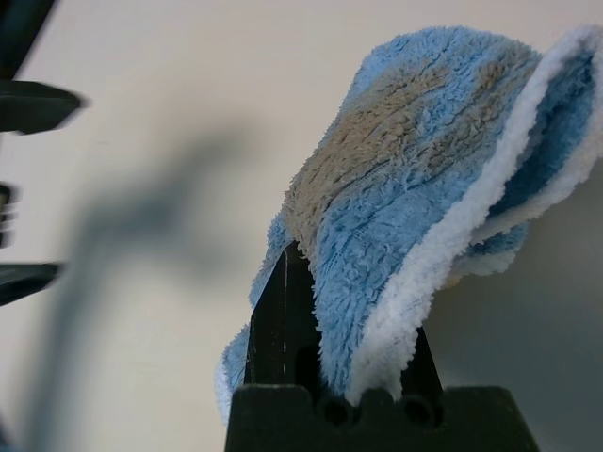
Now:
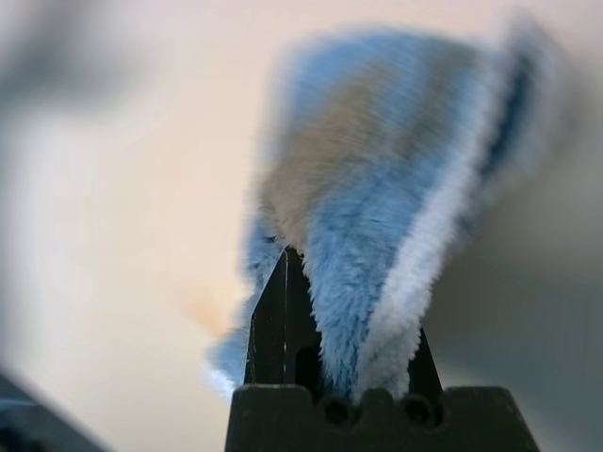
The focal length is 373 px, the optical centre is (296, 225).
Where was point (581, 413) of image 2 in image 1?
out of view
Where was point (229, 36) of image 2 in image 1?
hidden
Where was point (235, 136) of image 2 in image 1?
hidden
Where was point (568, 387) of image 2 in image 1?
out of view
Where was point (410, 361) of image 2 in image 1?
on the gripper
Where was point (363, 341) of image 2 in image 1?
moved
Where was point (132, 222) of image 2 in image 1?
[209, 414]
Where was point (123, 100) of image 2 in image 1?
[228, 269]
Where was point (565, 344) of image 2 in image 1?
out of view
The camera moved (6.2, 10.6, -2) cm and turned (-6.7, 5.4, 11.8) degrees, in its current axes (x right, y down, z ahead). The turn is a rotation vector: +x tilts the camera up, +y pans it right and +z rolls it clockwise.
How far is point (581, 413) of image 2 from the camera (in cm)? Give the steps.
Match in image 1: out of view, so can't triangulate
Depth by eye: about 15.0 cm
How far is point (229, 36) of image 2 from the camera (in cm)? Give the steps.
Match in image 1: hidden, so can't triangulate
Depth by eye: about 23.2 cm
